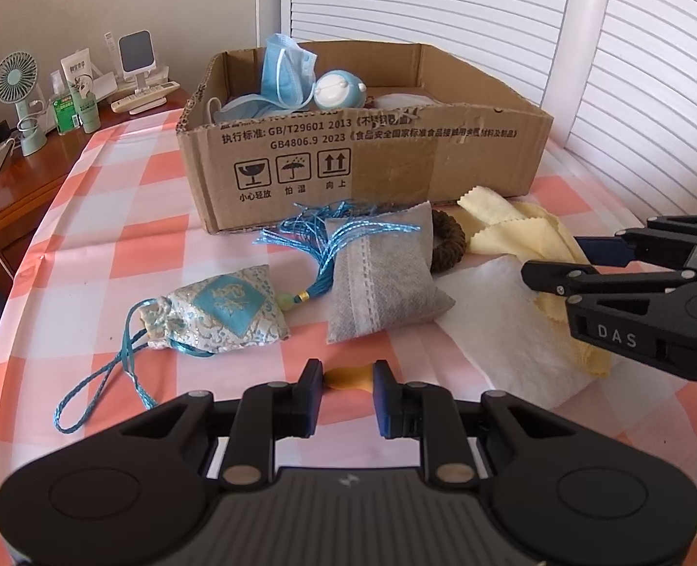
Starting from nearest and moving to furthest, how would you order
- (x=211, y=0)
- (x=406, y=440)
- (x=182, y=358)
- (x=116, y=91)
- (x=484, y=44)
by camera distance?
(x=406, y=440)
(x=182, y=358)
(x=484, y=44)
(x=116, y=91)
(x=211, y=0)

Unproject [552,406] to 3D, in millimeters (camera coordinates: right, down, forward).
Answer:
(102, 62, 153)

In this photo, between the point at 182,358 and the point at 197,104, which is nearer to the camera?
the point at 182,358

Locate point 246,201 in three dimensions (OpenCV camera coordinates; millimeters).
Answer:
(-61, -49, 210)

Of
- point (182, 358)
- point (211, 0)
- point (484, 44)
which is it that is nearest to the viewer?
point (182, 358)

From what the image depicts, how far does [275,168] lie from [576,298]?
16.9cm

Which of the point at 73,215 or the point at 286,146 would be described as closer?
the point at 286,146

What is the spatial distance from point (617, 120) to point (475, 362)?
1.221ft

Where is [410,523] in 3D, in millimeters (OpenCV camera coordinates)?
(10, 37, 46)

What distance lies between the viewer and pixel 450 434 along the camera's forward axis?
7.3cm

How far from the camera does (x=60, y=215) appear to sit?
234mm

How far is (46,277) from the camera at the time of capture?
0.19 meters

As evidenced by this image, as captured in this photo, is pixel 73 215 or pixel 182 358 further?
pixel 73 215

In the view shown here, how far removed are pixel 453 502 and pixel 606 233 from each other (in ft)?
0.95

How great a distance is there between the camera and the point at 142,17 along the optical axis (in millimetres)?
570

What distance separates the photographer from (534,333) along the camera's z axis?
0.18 m

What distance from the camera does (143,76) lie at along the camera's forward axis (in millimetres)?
534

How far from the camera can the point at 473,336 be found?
0.18 meters

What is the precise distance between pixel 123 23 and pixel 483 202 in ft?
2.87

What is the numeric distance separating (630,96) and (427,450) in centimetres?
44.9

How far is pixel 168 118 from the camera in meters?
0.36

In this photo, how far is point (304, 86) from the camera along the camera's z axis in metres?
0.29

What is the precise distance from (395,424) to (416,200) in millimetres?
179
